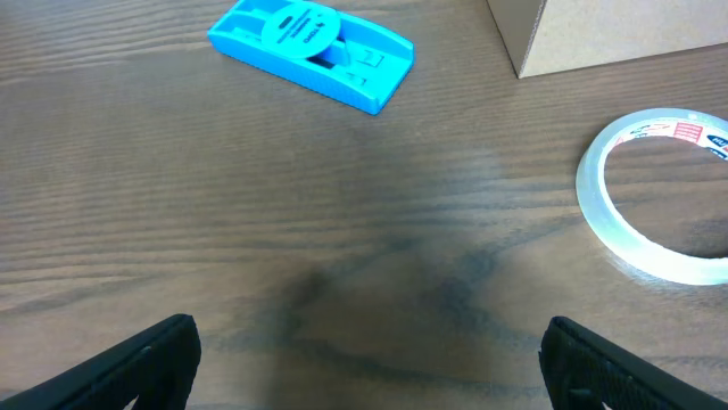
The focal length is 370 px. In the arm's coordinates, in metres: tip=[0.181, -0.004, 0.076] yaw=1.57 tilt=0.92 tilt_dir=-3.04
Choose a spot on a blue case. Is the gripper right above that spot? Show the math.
Blue case: pixel (302, 40)
Going straight down, the gripper lands at: (387, 360)
Error right in the picture ≈ -0.050 m
Error up in the picture ≈ 0.187 m
Picture right, in the arm's axes = (cos(yaw), sin(yaw)) = (cos(1.57), sin(1.57)) = (0.001, 1.000)
Picture up, in the arm's axes = (-sin(yaw), cos(yaw)) = (-1.000, 0.001)
Move = error right * picture right + error up * picture up = -0.050 * (0.001, 1.000) + 0.187 * (-1.000, 0.001) = (-0.187, -0.050) m
Goal = tip + move = (0.181, -0.004) + (-0.187, -0.050) = (-0.006, -0.054) m
Length of the move = sqrt((-0.187)^2 + (-0.050)^2) = 0.194 m
Lined up (within 0.02 m)? 0.194 >= 0.02, so no
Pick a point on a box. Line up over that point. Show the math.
Box: pixel (564, 34)
Going straight down, the gripper lands at: (387, 360)
Error right in the picture ≈ 0.107 m
Error up in the picture ≈ 0.172 m
Picture right, in the arm's axes = (cos(yaw), sin(yaw)) = (cos(1.57), sin(1.57)) = (0.001, 1.000)
Picture up, in the arm's axes = (-sin(yaw), cos(yaw)) = (-1.000, 0.001)
Move = error right * picture right + error up * picture up = 0.107 * (0.001, 1.000) + 0.172 * (-1.000, 0.001) = (-0.172, 0.107) m
Goal = tip + move = (0.181, -0.004) + (-0.172, 0.107) = (0.009, 0.103) m
Length of the move = sqrt((-0.172)^2 + 0.107^2) = 0.203 m
Lined up before moving (within 0.02 m)? 0.203 >= 0.02, so no
